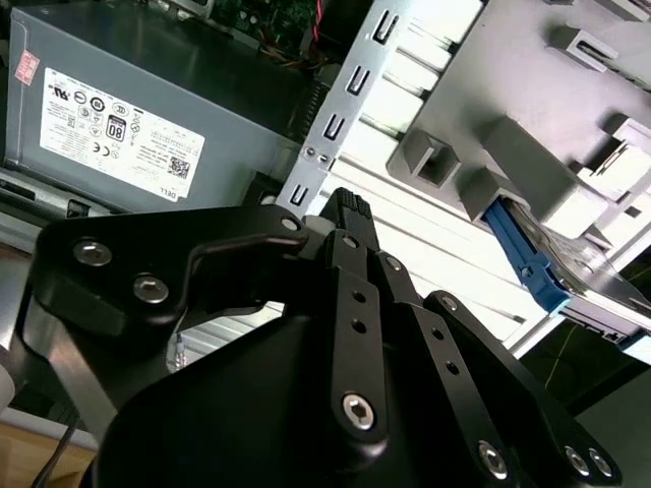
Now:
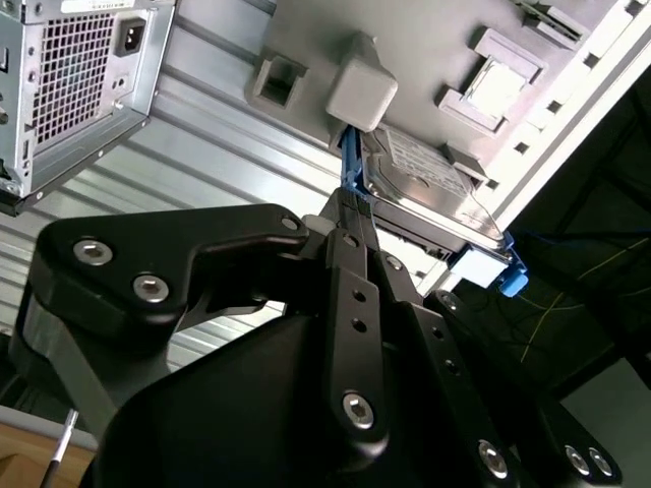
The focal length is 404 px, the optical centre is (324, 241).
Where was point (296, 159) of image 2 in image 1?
[422, 220]
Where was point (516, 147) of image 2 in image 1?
[626, 211]
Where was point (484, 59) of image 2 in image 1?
[619, 142]
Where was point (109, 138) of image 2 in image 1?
hidden
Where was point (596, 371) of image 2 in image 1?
[622, 384]
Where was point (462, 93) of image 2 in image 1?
[593, 170]
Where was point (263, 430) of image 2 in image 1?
on the gripper
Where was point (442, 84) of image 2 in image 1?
[572, 161]
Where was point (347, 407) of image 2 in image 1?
on the gripper
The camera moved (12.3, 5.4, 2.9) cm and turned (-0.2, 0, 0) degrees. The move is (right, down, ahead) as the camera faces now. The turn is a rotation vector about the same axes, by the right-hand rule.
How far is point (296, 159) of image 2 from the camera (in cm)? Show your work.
In image 1: (422, 220)
Lens distortion: small
With the camera's turn undone = (422, 220) rotated by (0.2, 0, 0) degrees = (422, 219)
Parallax in x = 422 - 296 = 126 px
Pixels from centre = 422 - 324 = 98 px
Depth = (focal length * move right - pixels from centre * move ahead) / parallax = (404 * 12.3 - 98 * 2.9) / 126 = (4969.2 - 284.2) / 126 = 4685 / 126 = 37.2 cm
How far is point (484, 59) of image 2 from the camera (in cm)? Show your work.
In image 1: (619, 142)
Lens distortion: small
With the camera's turn undone = (619, 142) rotated by (0.2, 0, 0) degrees = (619, 141)
Parallax in x = 619 - 484 = 135 px
Pixels from centre = 619 - 324 = 295 px
Depth = (focal length * move right - pixels from centre * move ahead) / parallax = (404 * 12.3 - 295 * 2.9) / 135 = (4969.2 - 855.5) / 135 = 4113.7 / 135 = 30.5 cm
